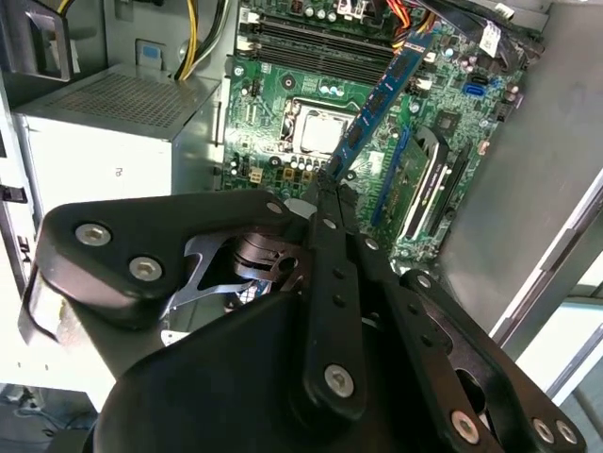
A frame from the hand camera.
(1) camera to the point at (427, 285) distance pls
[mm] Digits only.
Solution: 118
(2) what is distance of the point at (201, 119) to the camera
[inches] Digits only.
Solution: 10.6
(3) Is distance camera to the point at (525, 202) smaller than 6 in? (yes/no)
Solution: No.
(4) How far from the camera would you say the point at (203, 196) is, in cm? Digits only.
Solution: 10.3
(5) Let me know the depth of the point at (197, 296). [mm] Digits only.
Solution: 99
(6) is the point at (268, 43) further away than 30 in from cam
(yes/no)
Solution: No.
